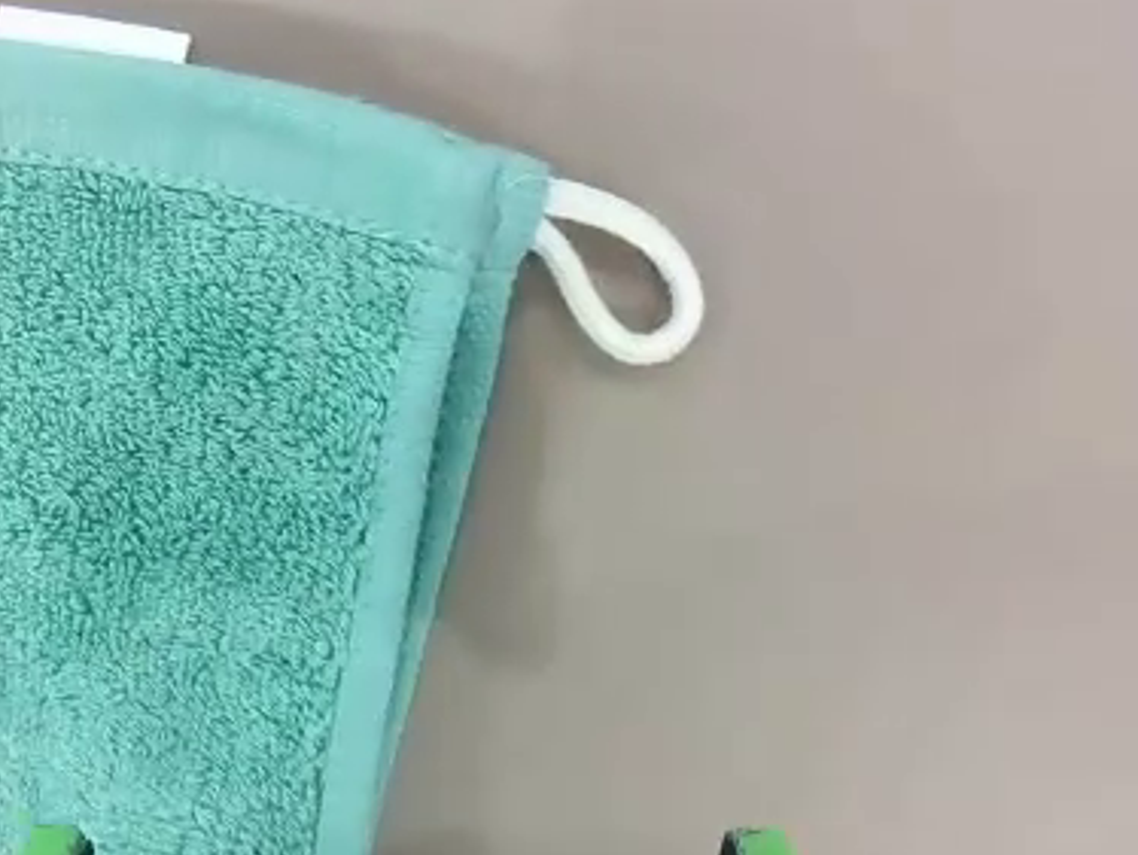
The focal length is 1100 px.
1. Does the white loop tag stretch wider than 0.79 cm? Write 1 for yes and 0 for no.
1
